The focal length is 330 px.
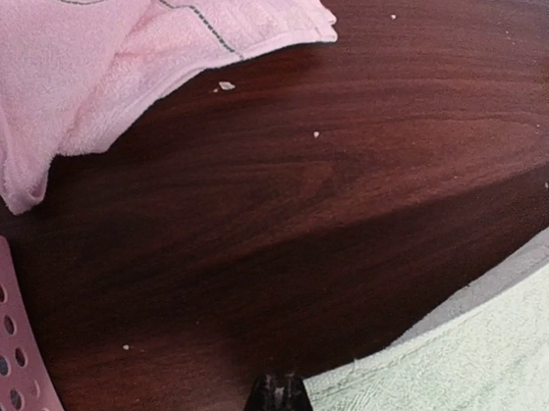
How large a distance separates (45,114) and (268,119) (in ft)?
0.362

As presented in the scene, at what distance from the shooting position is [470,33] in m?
0.219

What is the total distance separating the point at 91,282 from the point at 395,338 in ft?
0.515

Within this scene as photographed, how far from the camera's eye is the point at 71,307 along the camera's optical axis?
0.134m

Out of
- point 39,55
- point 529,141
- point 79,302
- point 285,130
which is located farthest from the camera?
point 529,141

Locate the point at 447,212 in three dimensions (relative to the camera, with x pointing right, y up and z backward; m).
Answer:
(0.103, -0.003, -0.178)

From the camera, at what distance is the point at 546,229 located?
19.4 cm

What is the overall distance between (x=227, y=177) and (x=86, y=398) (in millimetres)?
133

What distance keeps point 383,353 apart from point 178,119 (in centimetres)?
15.5

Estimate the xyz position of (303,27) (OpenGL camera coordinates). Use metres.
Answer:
(0.015, 0.094, -0.158)

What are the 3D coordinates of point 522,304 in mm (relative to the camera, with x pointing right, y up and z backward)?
(160, -62, -164)

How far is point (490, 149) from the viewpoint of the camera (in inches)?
7.70

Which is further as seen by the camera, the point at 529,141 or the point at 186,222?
the point at 529,141

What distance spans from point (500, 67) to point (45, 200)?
336mm

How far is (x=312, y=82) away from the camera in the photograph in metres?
0.179

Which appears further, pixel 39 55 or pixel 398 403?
pixel 398 403

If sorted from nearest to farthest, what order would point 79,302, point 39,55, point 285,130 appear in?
point 39,55, point 79,302, point 285,130

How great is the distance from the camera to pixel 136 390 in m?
0.131

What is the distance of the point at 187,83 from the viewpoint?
0.166 meters

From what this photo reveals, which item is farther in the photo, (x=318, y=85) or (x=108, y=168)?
(x=318, y=85)

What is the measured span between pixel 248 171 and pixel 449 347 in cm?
14.3

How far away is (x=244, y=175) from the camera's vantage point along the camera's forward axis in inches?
6.35

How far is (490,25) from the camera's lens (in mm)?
230
